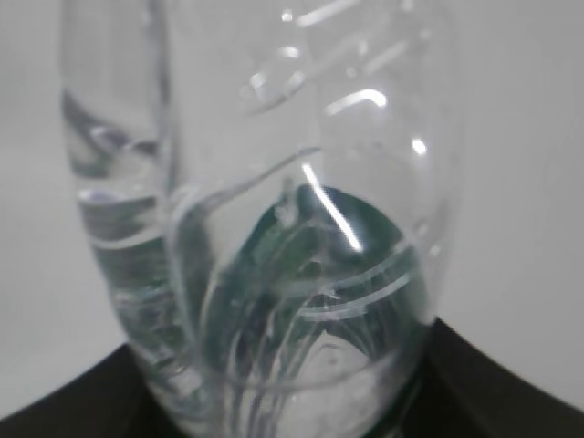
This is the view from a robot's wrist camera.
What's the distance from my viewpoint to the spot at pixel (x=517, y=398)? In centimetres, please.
6.7 centimetres.
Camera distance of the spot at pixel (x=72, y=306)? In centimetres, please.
29.8 centimetres.
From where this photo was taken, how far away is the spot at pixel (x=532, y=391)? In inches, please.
2.8 inches.
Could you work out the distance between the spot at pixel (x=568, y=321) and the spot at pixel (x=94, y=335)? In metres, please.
0.402 metres.
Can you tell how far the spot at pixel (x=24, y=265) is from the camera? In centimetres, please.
26.0 centimetres.
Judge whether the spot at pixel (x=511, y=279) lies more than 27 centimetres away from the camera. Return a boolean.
True
